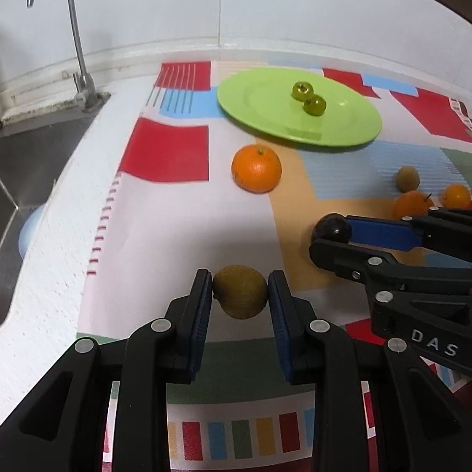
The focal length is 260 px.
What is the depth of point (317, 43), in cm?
39.1
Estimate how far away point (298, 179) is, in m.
0.229
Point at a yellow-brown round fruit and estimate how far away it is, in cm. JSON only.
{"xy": [240, 291], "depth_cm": 10.8}
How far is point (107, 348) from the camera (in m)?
0.068
